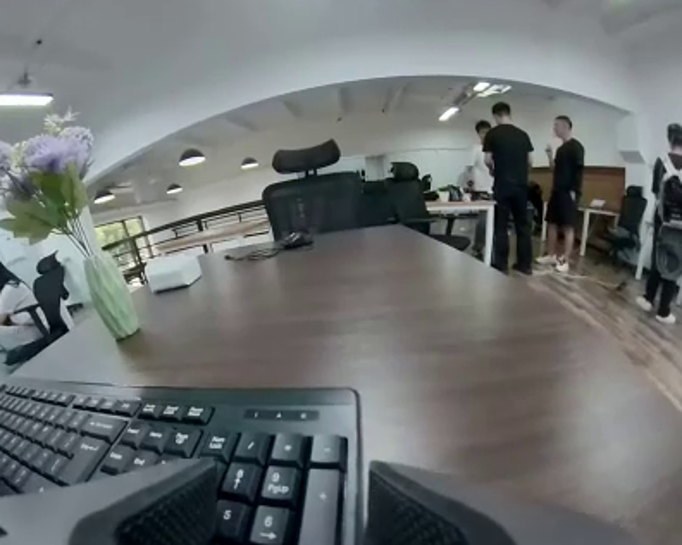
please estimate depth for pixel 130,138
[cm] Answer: 280.7 cm.
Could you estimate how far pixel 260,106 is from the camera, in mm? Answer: 2864 mm.
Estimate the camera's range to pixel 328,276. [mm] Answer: 455 mm.
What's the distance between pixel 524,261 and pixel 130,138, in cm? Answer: 499.2 cm.
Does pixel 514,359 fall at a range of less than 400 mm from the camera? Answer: Yes.
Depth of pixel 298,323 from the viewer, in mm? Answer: 292 mm.
